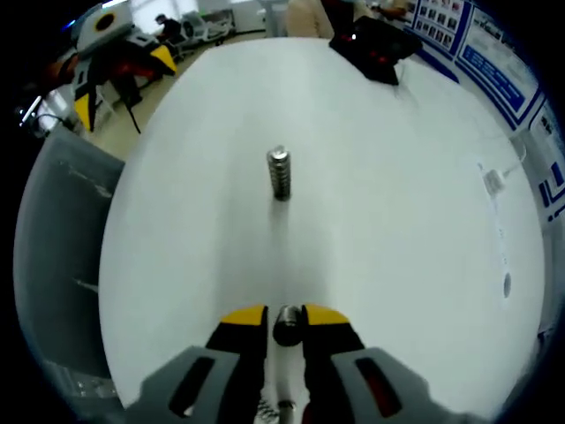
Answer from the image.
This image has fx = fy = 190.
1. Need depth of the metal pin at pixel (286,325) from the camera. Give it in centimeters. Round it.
The metal pin at pixel (286,325) appears at a camera distance of 9 cm.
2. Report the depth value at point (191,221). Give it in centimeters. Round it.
The depth of point (191,221) is 15 cm.
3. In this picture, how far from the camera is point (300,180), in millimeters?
Point (300,180) sits 165 mm from the camera.
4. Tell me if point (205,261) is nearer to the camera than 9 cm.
Nope.
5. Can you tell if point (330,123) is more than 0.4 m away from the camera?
Nope.
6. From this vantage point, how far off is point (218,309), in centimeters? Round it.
Point (218,309) sits 13 cm from the camera.
